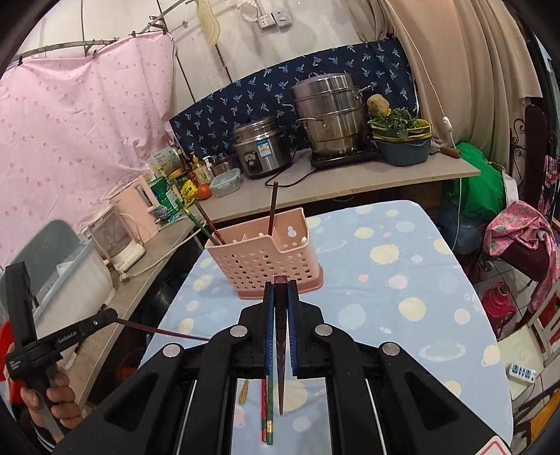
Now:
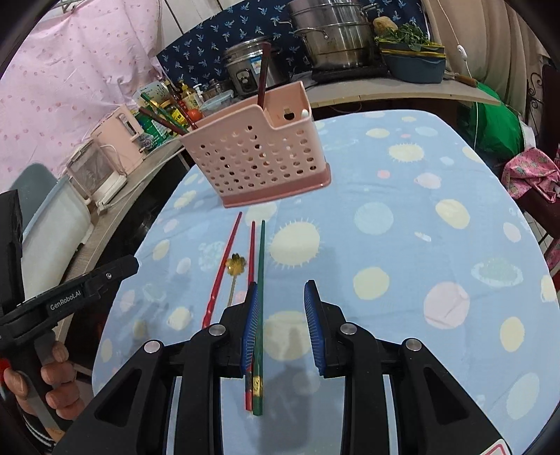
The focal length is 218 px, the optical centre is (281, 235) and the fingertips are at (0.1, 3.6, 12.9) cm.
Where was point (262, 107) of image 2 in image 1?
[271, 231]
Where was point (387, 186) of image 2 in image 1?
[365, 289]
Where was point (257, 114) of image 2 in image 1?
[269, 242]
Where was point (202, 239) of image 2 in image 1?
[222, 322]
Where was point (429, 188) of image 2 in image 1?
[397, 288]
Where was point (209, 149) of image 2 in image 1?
[231, 260]
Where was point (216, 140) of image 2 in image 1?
[236, 254]
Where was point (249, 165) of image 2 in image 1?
[261, 274]
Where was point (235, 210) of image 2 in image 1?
[248, 302]
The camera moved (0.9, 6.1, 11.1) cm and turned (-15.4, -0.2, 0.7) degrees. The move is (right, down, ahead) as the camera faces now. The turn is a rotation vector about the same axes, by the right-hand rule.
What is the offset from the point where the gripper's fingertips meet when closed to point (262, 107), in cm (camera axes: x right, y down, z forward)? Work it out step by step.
In image 1: (271, 231)
Lens distortion: too large to triangulate
Depth ~ 24.6 cm
Right of the camera ~ -2.5 cm
Down from the camera ~ -16.6 cm
Offset = (right, down, depth) - fingertips = (-2.5, -16.6, 24.6) - (0.1, 3.6, 12.9) = (-2.6, -20.2, 11.7) cm
Would the fingertips close on that exact spot? no
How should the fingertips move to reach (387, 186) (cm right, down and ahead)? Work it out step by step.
In image 1: (365, 289)
Lens distortion: too large to triangulate
Depth ~ 25.8 cm
Right of the camera ~ 14.1 cm
Down from the camera ~ -6.5 cm
Offset = (right, down, depth) - fingertips = (14.1, -6.5, 25.8) - (0.1, 3.6, 12.9) = (14.0, -10.1, 12.9) cm
Would the fingertips close on that exact spot? no
